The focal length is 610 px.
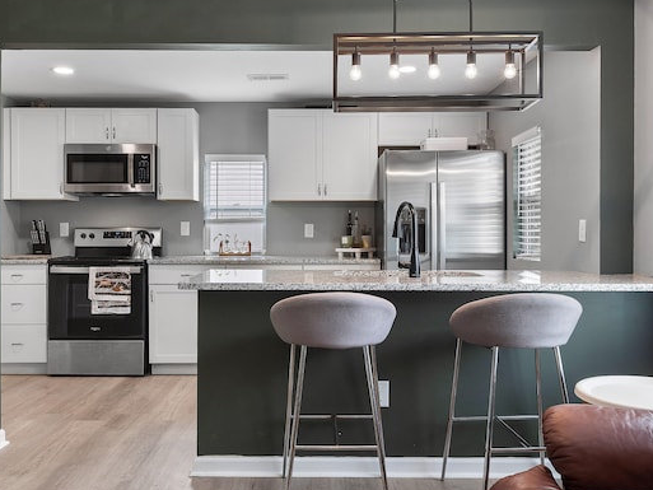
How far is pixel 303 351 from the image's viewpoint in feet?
7.91

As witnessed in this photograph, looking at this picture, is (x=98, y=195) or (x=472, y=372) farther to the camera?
(x=98, y=195)

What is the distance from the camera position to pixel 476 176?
4.63 m

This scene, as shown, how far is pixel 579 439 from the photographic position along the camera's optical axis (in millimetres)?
1582

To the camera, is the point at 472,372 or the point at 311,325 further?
the point at 472,372

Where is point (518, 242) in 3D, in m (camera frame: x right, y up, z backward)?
(1.43, 0.02, -4.59)

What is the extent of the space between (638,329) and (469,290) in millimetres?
845

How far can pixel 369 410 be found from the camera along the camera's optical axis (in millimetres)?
2820

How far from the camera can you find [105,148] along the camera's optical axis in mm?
4948

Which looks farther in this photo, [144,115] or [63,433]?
[144,115]

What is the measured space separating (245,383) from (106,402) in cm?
160

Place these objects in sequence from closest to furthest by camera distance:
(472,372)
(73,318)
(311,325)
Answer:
(311,325) → (472,372) → (73,318)

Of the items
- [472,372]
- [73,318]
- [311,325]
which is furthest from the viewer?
[73,318]

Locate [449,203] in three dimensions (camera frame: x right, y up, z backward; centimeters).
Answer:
(93, 32, -461)

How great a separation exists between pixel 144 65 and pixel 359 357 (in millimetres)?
2631

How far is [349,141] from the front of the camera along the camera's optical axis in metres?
5.13

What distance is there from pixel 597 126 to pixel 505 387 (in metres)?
1.40

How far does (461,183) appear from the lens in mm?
4618

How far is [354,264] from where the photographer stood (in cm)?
488

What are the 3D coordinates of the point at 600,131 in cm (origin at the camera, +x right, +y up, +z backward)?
(137, 57, -310)

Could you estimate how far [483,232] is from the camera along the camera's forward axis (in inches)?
183

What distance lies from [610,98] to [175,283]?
3.30m

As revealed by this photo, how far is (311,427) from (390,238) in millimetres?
2134
